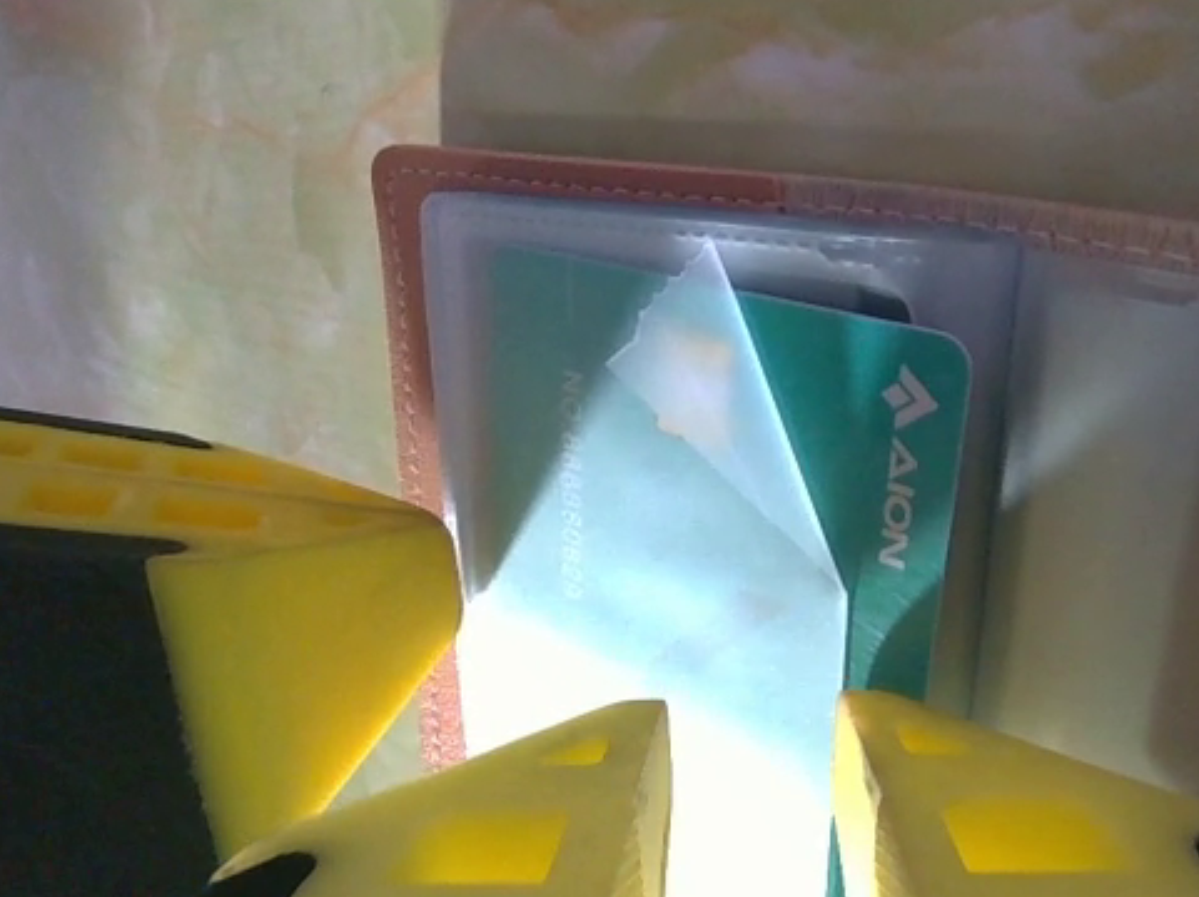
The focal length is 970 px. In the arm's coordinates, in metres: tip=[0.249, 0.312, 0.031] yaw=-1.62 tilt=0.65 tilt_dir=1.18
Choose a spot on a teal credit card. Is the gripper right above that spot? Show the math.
Teal credit card: at (716, 484)
Spot straight below the gripper: (789, 713)
Offset right in the image ≈ -0.007 m
Offset up in the image ≈ 0.023 m
Image right, in the arm's axes = (cos(yaw), sin(yaw)) = (cos(-1.62), sin(-1.62)) = (-0.049, -0.999)
Image up, in the arm's axes = (-sin(yaw), cos(yaw)) = (0.999, -0.049)
Move = offset right × image right + offset up × image up = -0.007 × (-0.049, -0.999) + 0.023 × (0.999, -0.049) = (0.023, 0.006) m
New position = tip + move = (0.249, 0.312) + (0.023, 0.006) = (0.272, 0.318) m
Length of the move = √(0.023² + 0.006²) = 0.024 m
Lined up (within 0.02 m)? 0.024 ≥ 0.02, so no
